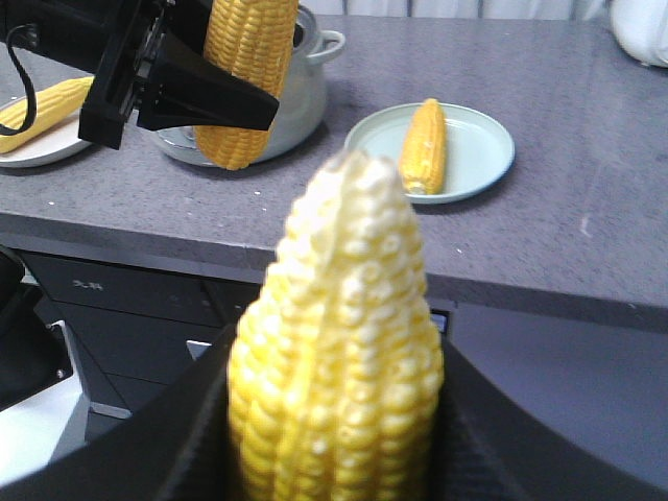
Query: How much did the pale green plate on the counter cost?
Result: Can't tell from the photo
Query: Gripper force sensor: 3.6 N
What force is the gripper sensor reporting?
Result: The gripper force sensor reads 3.6 N.
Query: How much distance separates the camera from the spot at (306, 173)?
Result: Approx. 26 inches
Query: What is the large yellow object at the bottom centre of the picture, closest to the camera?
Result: An ear of corn
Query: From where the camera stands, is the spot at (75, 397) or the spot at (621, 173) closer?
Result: The spot at (75, 397)
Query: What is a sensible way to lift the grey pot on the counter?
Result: By its handles, keeping it level
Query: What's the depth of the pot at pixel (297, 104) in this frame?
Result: Approx. 25 inches
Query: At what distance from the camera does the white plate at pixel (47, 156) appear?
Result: Approx. 27 inches
